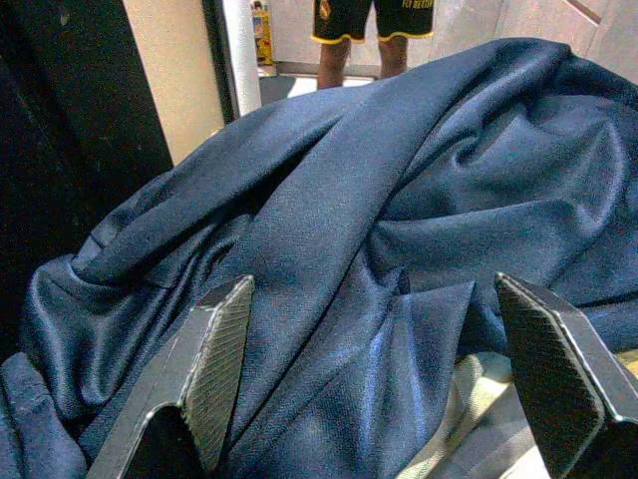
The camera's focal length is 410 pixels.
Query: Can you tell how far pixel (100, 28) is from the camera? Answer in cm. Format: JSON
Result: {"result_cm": 25.4}
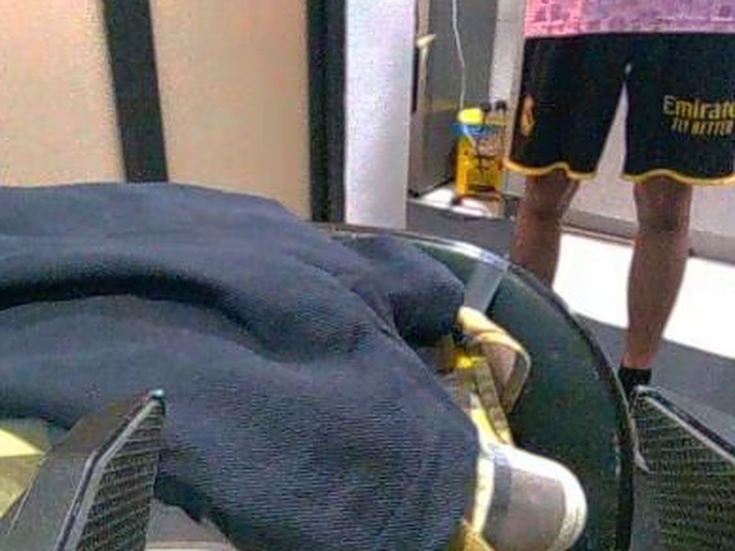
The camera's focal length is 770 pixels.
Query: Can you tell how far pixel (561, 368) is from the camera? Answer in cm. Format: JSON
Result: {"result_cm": 35.2}
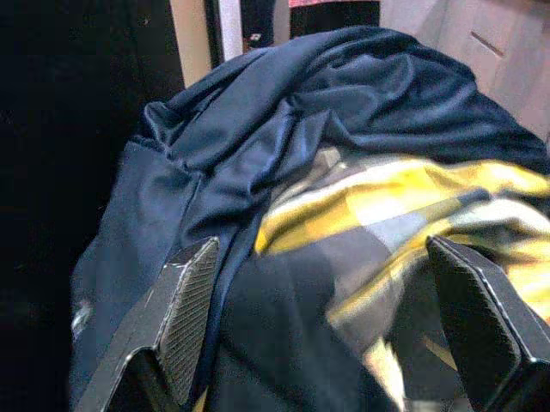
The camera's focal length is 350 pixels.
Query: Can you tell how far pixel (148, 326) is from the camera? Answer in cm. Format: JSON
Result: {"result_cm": 7.0}
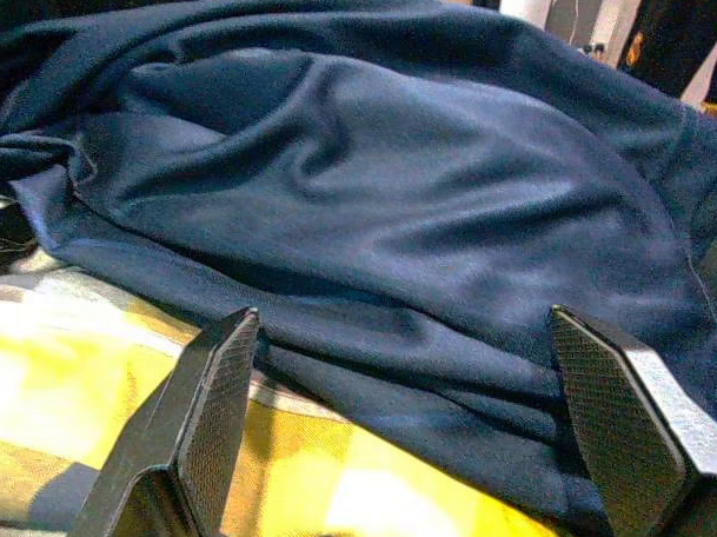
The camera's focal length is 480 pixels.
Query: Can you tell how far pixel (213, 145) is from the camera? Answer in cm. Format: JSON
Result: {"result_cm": 13.4}
